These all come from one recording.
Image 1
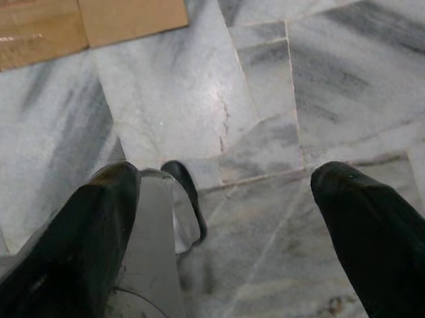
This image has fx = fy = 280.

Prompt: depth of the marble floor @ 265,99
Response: 62.7 cm

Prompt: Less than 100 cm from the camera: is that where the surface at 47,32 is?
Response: Yep

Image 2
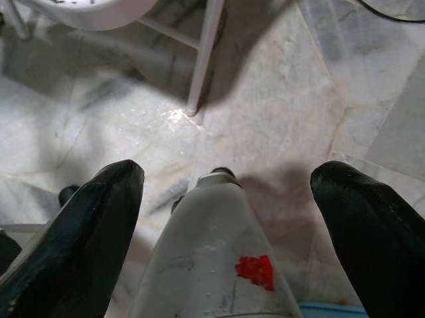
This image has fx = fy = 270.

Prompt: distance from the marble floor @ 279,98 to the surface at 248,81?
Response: 7.7 cm

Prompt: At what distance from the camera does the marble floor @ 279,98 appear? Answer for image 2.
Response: 58.7 cm

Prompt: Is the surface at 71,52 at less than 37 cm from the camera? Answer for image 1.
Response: Nope

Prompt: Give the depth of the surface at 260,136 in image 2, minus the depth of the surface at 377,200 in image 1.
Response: 52.4 cm

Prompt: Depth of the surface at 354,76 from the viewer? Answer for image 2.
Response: 58.4 cm

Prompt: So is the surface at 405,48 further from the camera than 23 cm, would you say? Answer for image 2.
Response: Yep

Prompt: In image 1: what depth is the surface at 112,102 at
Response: 61.5 cm

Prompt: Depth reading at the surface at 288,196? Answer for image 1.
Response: 63.5 cm

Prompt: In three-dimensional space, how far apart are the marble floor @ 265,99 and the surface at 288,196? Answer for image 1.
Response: 23.1 cm

